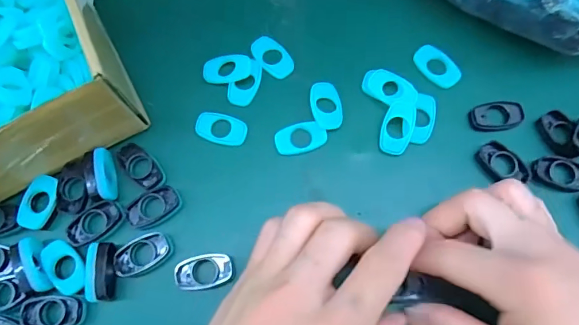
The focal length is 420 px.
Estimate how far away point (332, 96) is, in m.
0.267
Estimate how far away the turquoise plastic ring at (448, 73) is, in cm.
27.7
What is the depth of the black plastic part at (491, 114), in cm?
26.4
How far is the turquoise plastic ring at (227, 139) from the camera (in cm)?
26.9
